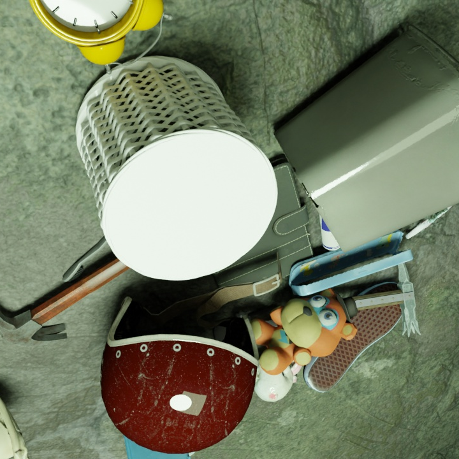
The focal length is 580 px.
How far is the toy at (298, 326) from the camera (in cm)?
90.9
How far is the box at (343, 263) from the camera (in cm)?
95.0
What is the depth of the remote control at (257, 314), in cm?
98.6
